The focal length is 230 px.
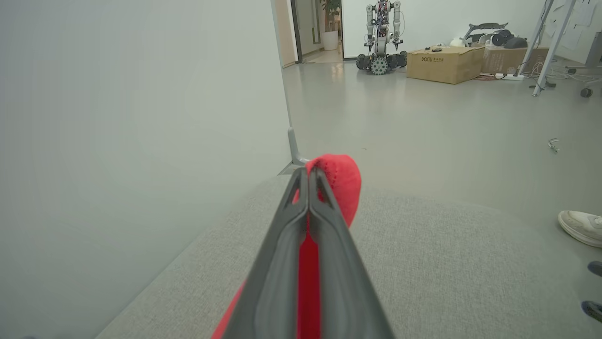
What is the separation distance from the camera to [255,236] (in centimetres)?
38.5

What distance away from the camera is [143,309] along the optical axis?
0.27 meters

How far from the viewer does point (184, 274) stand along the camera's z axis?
315 mm

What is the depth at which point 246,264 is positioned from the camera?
1.096ft

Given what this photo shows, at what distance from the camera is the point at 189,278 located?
30.9cm

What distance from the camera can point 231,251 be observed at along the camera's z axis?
0.36 metres

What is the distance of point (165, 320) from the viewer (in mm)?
254

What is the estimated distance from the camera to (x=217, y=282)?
0.997 ft
